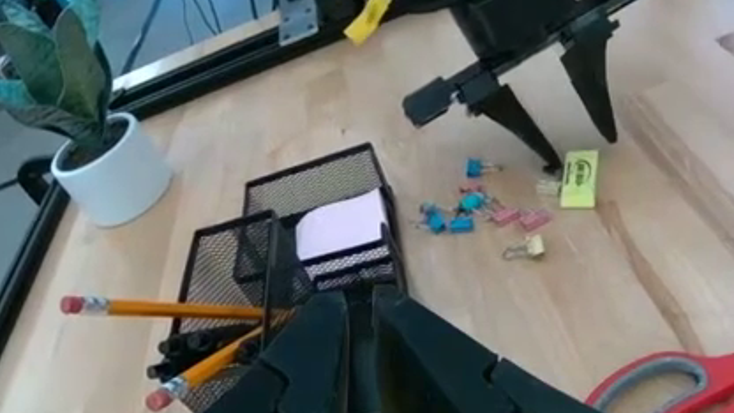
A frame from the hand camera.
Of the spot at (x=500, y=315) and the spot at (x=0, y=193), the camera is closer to the spot at (x=500, y=315).
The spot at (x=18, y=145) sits 124.9 inches from the camera.
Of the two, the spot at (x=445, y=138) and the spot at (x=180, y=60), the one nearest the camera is the spot at (x=445, y=138).
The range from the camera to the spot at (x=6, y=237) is 96.4 inches.
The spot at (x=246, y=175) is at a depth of 21.5 inches.
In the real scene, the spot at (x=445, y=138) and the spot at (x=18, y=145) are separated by 135.8 inches, point to point.
